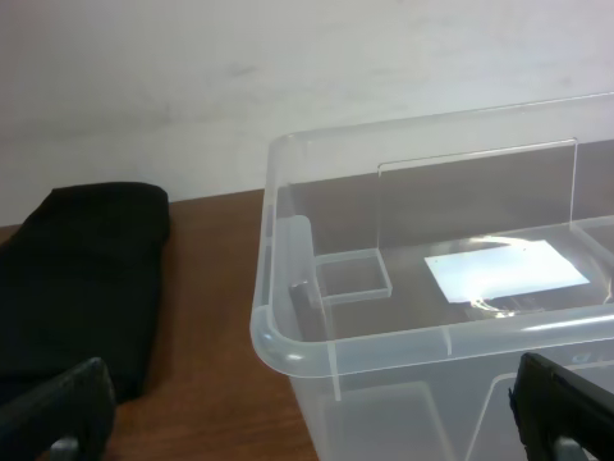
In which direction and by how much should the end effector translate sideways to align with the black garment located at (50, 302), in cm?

Left by 22.9 cm

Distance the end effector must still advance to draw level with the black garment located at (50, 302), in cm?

Approximately 21.9 cm

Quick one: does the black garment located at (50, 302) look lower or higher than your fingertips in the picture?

Higher

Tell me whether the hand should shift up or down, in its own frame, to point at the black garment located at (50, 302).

Down

